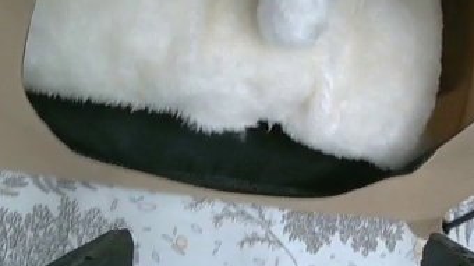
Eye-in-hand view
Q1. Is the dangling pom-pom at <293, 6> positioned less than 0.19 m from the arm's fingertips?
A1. yes

